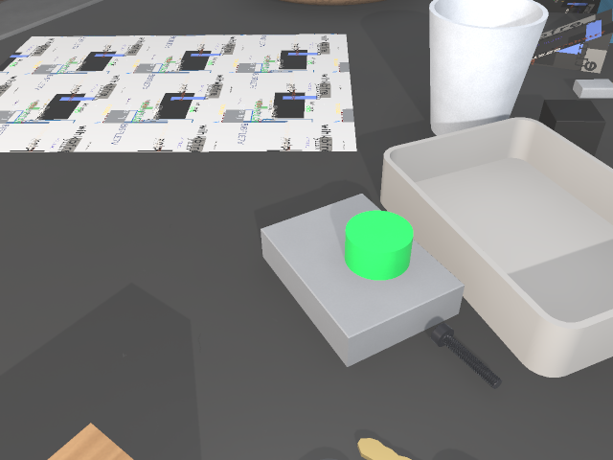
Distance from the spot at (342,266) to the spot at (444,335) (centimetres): 5.3
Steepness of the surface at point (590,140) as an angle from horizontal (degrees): 90
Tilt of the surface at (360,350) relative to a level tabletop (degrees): 90
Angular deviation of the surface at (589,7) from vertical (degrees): 41
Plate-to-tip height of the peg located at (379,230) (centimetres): 1.6
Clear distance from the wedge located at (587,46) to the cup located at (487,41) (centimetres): 10.4
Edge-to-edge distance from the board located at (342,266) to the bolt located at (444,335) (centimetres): 0.6
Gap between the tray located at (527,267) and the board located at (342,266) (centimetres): 0.8
